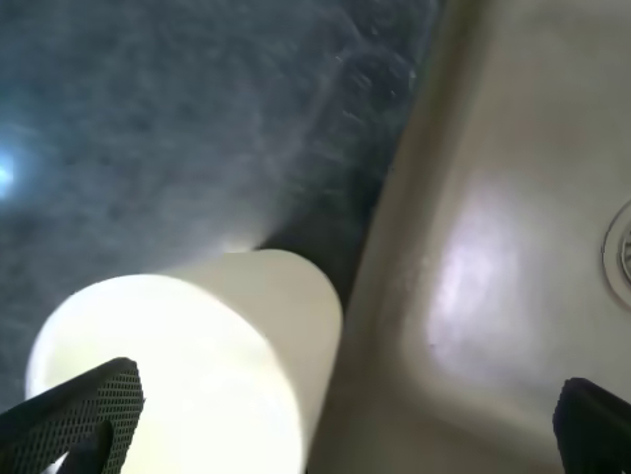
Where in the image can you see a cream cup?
(192, 356)

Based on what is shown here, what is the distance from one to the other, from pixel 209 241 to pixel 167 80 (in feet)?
0.23

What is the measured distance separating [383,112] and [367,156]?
1.7 centimetres

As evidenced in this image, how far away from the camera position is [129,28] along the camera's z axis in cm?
18.4

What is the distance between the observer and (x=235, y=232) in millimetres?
189

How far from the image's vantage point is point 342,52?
0.538 ft

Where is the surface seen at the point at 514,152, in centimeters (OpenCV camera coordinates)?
(7.6, -3.2, 15.8)

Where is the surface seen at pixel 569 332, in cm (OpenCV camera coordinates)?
(10.1, 3.8, 16.3)

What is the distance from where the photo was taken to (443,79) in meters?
0.16

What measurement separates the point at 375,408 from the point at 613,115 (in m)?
0.15

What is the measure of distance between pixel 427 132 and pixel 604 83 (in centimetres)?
6.4

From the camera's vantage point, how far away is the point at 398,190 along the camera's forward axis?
16.9 cm

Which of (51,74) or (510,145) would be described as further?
(51,74)

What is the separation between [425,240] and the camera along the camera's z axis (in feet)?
0.56

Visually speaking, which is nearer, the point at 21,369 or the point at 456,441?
the point at 456,441

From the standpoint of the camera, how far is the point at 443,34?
0.16 m

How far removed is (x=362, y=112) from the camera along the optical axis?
166 mm

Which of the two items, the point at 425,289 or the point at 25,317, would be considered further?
the point at 25,317
